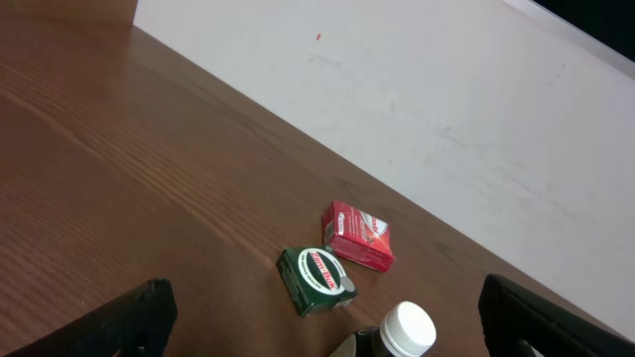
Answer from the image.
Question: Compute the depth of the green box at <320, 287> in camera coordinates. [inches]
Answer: 11.8

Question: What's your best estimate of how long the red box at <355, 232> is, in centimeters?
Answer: 9.3

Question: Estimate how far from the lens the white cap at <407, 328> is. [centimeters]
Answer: 19.2

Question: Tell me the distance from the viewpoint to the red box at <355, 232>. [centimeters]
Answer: 38.4

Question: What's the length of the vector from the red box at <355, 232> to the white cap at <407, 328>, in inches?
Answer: 7.6

